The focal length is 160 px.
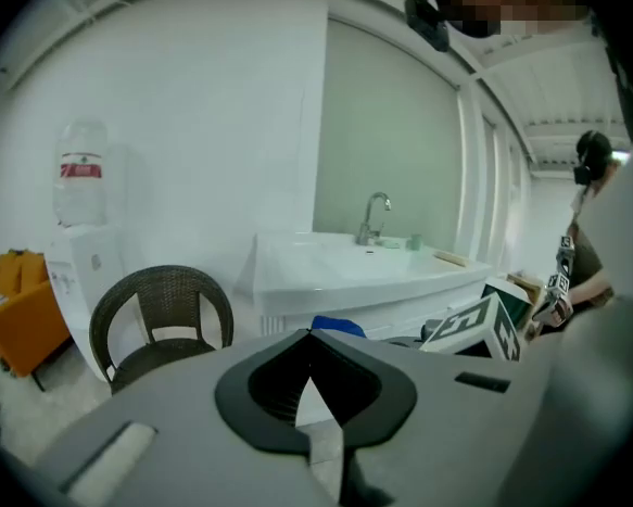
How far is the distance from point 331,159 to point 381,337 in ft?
3.041

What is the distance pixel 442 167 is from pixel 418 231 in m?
0.645

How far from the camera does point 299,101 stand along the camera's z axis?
1.997ft

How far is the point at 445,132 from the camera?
1081 mm

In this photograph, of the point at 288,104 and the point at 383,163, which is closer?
the point at 288,104

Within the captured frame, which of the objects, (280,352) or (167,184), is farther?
(167,184)

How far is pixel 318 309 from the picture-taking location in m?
0.283

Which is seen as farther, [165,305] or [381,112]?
[381,112]

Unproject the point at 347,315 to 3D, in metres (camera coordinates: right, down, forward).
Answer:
(0.071, 0.140, 0.355)

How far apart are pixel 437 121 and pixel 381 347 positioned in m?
1.872

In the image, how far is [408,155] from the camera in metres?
1.018

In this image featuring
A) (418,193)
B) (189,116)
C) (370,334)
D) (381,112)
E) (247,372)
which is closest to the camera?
(247,372)

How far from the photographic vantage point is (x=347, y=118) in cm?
84.5

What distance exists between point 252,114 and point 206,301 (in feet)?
3.038

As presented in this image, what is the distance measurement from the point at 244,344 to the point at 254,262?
0.706m

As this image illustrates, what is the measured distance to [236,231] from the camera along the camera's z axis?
686mm

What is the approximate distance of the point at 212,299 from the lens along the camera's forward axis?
0.561 metres

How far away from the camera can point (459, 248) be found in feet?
4.443

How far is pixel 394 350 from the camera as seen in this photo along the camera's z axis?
76mm

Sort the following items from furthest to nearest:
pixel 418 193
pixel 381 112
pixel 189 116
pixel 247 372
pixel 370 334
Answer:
pixel 418 193 → pixel 381 112 → pixel 189 116 → pixel 370 334 → pixel 247 372

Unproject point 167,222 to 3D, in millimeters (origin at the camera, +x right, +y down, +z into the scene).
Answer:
(-675, -142, 581)

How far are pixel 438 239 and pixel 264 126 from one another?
157.8 cm

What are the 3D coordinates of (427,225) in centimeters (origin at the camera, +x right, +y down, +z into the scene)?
(92.9, -23.3, 122.1)
